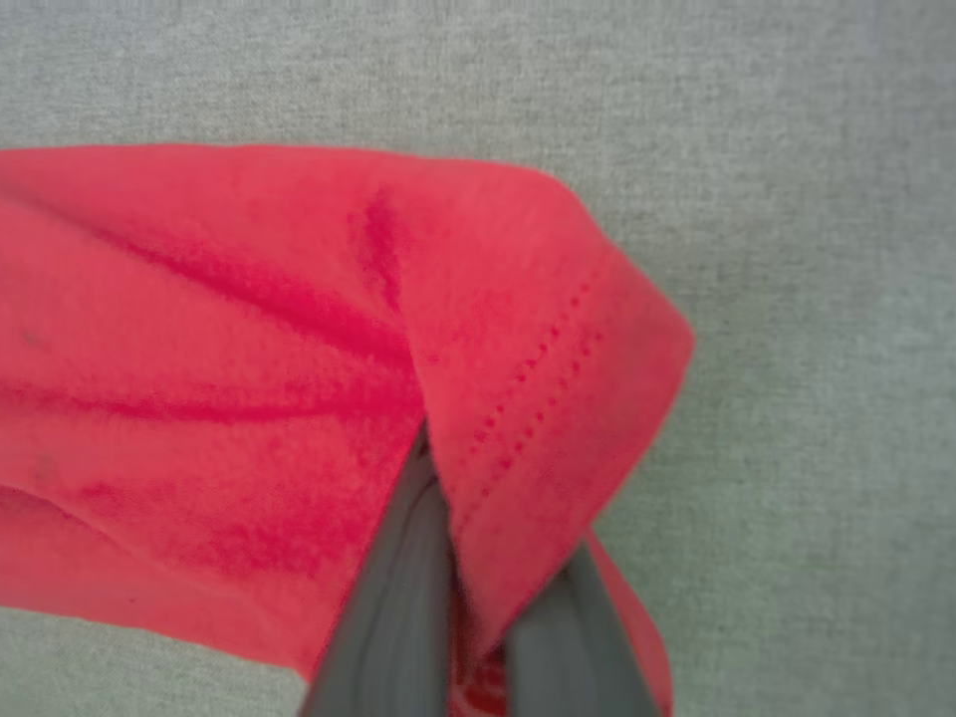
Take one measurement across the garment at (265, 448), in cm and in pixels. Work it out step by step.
Physical size ≈ 13.7 cm
Edges: (265, 146), (265, 661)
Size in pixels = 661 − 146 = 515 px
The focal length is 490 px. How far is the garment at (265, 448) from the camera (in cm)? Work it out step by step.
Distance = focal length × physical size / size in pixels = 490 × 13.7 / 515 = 13.0 cm
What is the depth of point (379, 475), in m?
0.117
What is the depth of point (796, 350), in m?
0.111
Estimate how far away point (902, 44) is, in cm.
11.1
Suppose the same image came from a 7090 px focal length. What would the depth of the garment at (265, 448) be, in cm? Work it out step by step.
Distance = focal length × physical size / size in pixels = 7090 × 13.7 / 515 = 188.6 cm
